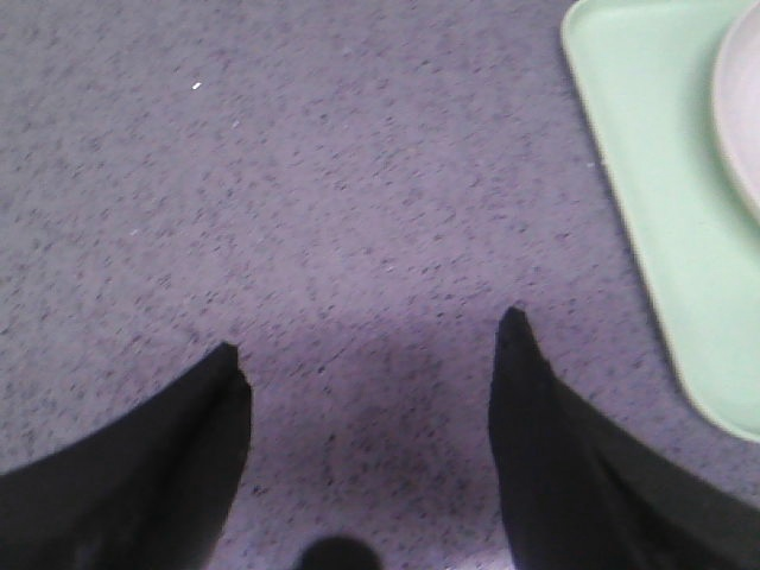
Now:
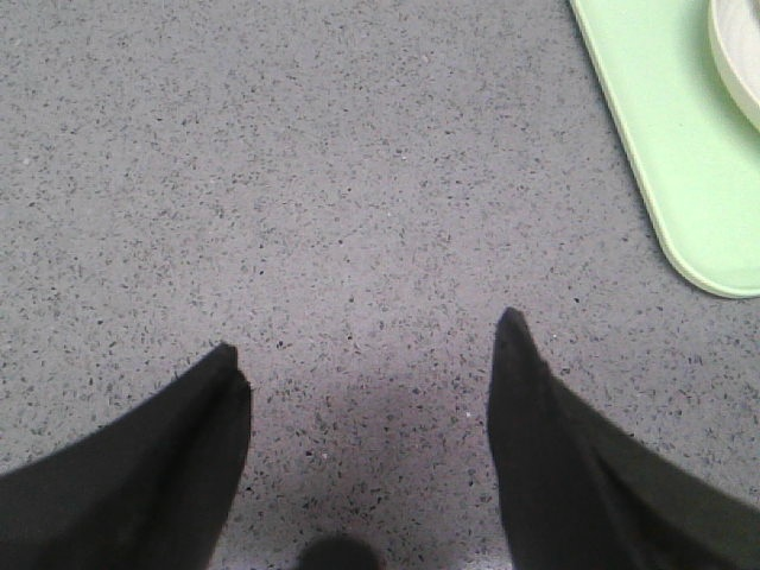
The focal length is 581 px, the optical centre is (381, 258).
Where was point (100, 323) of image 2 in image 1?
hidden
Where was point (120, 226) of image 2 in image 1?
[89, 358]
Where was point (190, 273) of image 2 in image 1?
hidden
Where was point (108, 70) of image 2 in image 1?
[82, 175]
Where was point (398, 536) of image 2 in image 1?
out of view
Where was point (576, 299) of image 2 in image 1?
hidden
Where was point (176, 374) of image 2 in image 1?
hidden
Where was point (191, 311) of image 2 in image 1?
hidden
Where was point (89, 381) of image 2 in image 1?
hidden
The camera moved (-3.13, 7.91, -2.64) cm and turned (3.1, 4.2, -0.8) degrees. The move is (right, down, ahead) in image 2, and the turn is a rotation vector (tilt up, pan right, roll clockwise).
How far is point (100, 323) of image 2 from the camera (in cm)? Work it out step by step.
Same point in image 1: hidden, so can't triangulate
Depth by eye ≈ 27.9 cm
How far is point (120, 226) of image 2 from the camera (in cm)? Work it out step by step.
Same point in image 1: (89, 358)
Lens distortion: small
Without the rotation = (89, 358) rotated by (-3.1, -4.2, 0.8) degrees = (28, 391)
Shift in y = 391 - 226 = 165 px
Pixels from centre = 391 - 258 = 133 px
Depth = (focal length * move down - pixels from centre * move ahead) / shift = (581 * 7.91 - 133 * (-2.64)) / 165 = (4595.71 - (-351.12)) / 165 = 4946.83 / 165 = 30.0 cm
